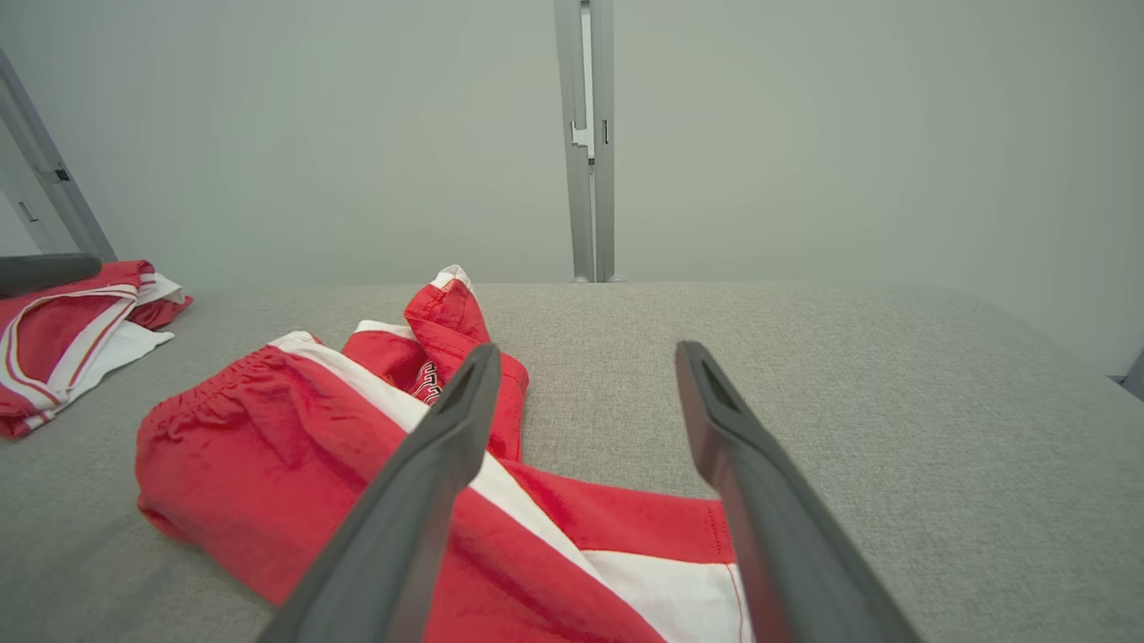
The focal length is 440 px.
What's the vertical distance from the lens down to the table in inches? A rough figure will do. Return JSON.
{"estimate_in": 8}
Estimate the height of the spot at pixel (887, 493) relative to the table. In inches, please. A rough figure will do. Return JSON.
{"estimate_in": 0}
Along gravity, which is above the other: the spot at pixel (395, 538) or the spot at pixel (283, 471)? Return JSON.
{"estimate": "spot at pixel (395, 538)"}
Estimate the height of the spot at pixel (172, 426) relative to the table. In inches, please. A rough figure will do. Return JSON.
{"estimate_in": 2}
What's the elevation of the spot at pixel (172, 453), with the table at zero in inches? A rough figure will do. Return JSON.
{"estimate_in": 2}
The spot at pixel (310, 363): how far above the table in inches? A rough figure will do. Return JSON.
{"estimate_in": 3}
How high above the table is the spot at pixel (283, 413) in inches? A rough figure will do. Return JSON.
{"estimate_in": 2}
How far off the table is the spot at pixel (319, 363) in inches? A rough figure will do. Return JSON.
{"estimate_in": 3}
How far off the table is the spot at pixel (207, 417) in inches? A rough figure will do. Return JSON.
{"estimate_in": 2}
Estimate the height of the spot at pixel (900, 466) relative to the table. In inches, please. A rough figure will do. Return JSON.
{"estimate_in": 0}
